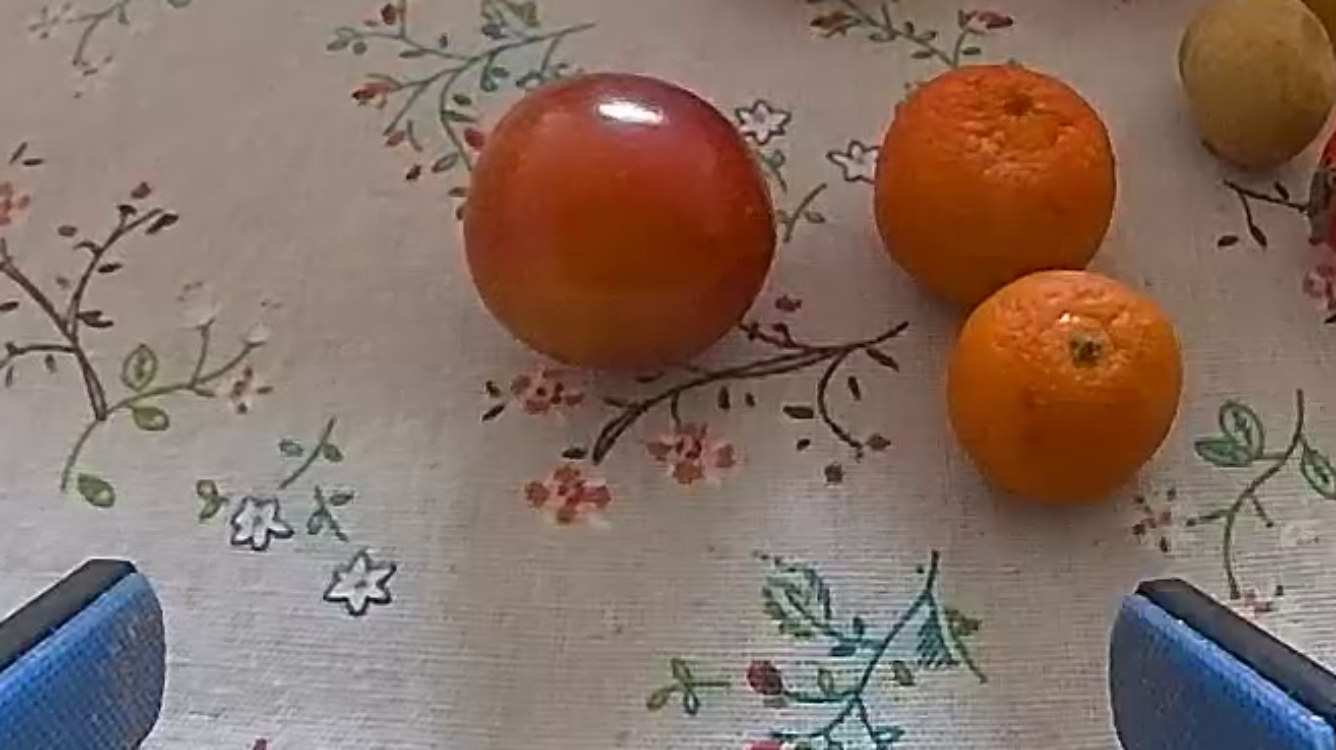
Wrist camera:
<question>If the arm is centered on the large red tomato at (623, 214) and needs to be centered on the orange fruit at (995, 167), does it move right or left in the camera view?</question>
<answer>right</answer>
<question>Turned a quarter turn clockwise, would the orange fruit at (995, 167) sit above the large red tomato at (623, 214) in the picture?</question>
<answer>no</answer>
